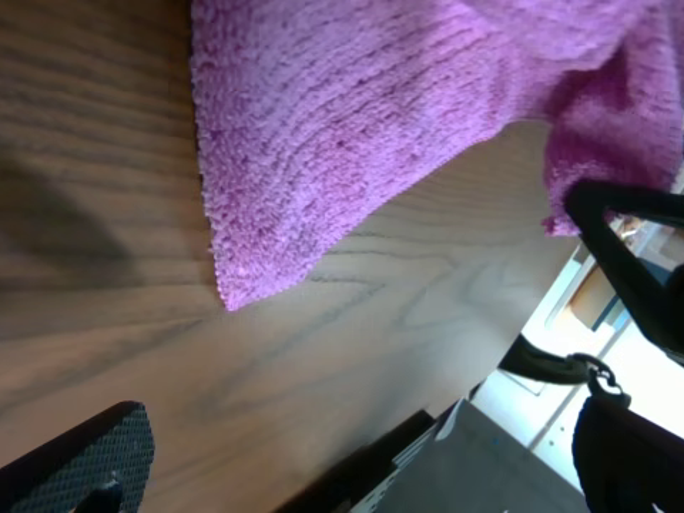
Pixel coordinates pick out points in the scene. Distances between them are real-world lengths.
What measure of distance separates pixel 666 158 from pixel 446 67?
104 millimetres

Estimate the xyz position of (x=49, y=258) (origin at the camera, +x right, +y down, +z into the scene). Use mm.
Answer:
(-61, 0, 98)

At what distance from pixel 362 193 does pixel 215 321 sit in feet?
0.214

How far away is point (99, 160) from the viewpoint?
94 millimetres

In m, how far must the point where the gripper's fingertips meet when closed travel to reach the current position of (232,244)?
0.062

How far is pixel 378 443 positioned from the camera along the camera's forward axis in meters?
0.443

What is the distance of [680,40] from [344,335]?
185mm

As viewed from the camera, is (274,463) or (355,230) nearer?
(355,230)

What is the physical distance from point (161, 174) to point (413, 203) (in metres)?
0.128

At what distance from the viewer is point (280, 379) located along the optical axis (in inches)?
8.34

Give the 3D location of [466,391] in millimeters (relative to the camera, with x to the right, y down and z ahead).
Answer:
(198, 214, 729)

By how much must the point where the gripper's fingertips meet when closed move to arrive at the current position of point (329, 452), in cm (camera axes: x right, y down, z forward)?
(-1.0, 11.2, 24.8)

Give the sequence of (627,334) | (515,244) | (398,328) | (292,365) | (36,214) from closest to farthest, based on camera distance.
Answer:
(36,214)
(292,365)
(398,328)
(515,244)
(627,334)

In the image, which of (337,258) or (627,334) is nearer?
(337,258)

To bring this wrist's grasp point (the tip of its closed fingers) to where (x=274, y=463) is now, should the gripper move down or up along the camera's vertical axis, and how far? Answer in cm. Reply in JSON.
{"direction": "down", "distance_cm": 8.7}

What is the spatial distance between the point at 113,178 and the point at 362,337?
181 millimetres

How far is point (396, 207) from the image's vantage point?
0.201 meters

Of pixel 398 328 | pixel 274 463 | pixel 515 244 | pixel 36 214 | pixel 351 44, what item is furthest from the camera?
pixel 515 244

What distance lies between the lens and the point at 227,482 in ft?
0.763

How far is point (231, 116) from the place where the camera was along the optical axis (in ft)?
0.351

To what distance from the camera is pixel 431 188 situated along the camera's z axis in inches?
8.51

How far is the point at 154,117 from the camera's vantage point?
9.8 cm

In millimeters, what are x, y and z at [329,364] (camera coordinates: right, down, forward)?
(-6, 57, 246)

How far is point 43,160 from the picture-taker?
86 mm

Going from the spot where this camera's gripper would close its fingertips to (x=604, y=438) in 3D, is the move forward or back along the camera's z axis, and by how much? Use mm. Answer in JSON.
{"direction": "back", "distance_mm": 18}

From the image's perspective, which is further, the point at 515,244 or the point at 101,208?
the point at 515,244

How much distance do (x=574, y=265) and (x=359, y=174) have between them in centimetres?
98.8
